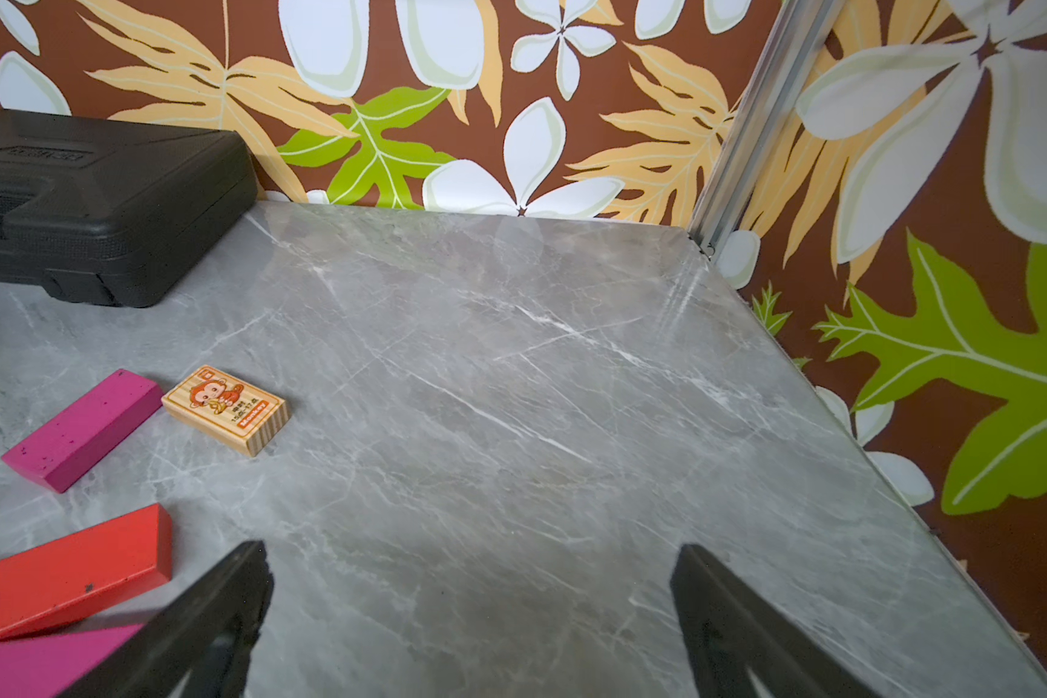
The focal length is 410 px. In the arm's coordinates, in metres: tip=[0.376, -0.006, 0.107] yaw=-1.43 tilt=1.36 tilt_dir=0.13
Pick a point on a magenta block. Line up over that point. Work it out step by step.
Magenta block: pixel (83, 430)
Where the gripper would land: (458, 689)
Offset right in the picture ≈ -0.193 m
Offset up in the picture ≈ 0.087 m
Picture right, in the arm's axes = (cos(yaw), sin(yaw)) = (cos(-1.43), sin(-1.43)) = (0.140, -0.990)
Picture up, in the arm's axes = (-sin(yaw), cos(yaw)) = (0.990, 0.140)
Move = offset right × picture right + offset up × picture up = -0.193 × (0.140, -0.990) + 0.087 × (0.990, 0.140) = (0.059, 0.203) m
New position = tip + move = (0.376, -0.006) + (0.059, 0.203) = (0.435, 0.197) m
Length of the move = √(0.059² + 0.203²) = 0.211 m
Lined up before the move (within 0.02 m)? 0.211 ≥ 0.02, so no
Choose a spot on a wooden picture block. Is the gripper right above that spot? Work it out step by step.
Wooden picture block: pixel (226, 409)
Where the gripper would land: (458, 689)
Offset right in the picture ≈ -0.131 m
Offset up in the picture ≈ 0.105 m
Picture right, in the arm's axes = (cos(yaw), sin(yaw)) = (cos(-1.43), sin(-1.43)) = (0.140, -0.990)
Picture up, in the arm's axes = (-sin(yaw), cos(yaw)) = (0.990, 0.140)
Move = offset right × picture right + offset up × picture up = -0.131 × (0.140, -0.990) + 0.105 × (0.990, 0.140) = (0.086, 0.144) m
New position = tip + move = (0.376, -0.006) + (0.086, 0.144) = (0.462, 0.138) m
Length of the move = √(0.086² + 0.144²) = 0.168 m
Lined up (within 0.02 m)? 0.168 ≥ 0.02, so no
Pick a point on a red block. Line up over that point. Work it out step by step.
Red block: pixel (65, 576)
Where the gripper would land: (458, 689)
Offset right in the picture ≈ -0.156 m
Offset up in the picture ≈ 0.025 m
Picture right, in the arm's axes = (cos(yaw), sin(yaw)) = (cos(-1.43), sin(-1.43)) = (0.140, -0.990)
Picture up, in the arm's axes = (-sin(yaw), cos(yaw)) = (0.990, 0.140)
Move = offset right × picture right + offset up × picture up = -0.156 × (0.140, -0.990) + 0.025 × (0.990, 0.140) = (0.003, 0.158) m
New position = tip + move = (0.376, -0.006) + (0.003, 0.158) = (0.379, 0.152) m
Length of the move = √(0.003² + 0.158²) = 0.158 m
Lined up before the move (within 0.02 m)? 0.158 ≥ 0.02, so no
